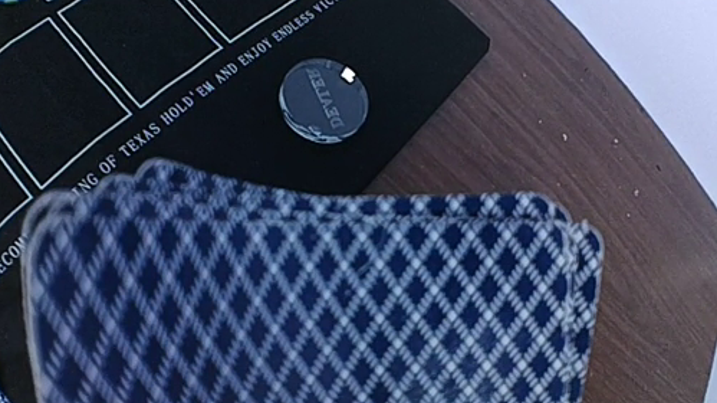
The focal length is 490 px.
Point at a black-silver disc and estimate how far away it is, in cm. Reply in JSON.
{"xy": [322, 95], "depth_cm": 31.7}
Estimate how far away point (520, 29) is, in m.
0.460
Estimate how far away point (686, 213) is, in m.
0.508
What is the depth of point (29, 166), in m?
0.222
